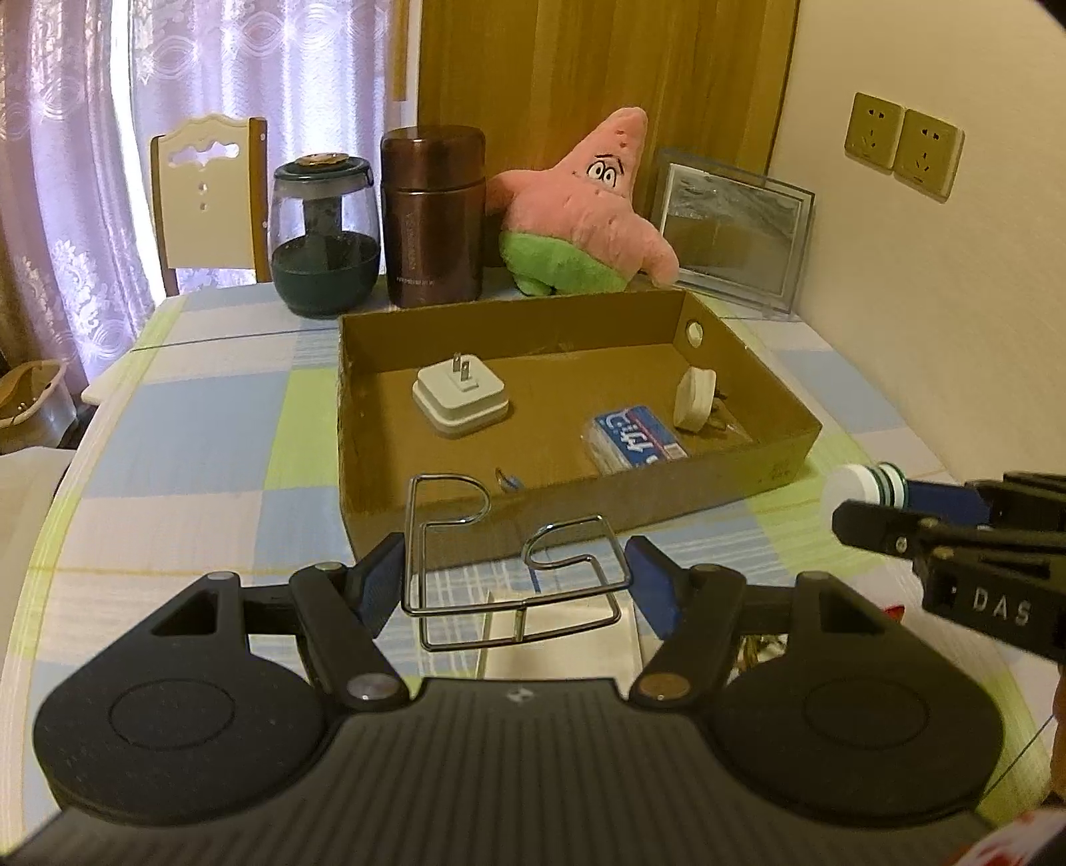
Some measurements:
Q1. Guess how far the jar at (324, 208) is from the lens.
A1. Roughly 43.6 centimetres.

Q2. Before I do anything, I need to know how wide the white plug adapter at (460, 395) is.
A2. Roughly 6.5 centimetres.

Q3. Between the cardboard tray at (571, 359) and the jar at (324, 208), what's the distance?
A3. Roughly 29.0 centimetres.

Q4. From this vantage point, how far off is the cardboard tray at (571, 359)?
A4. Roughly 46.9 centimetres.

